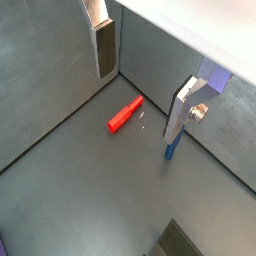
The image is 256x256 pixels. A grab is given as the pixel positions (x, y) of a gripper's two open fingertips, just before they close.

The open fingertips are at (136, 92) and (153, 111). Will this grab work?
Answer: No

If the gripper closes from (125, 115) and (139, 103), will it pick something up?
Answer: No

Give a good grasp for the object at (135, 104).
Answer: [[119, 105], [136, 126]]

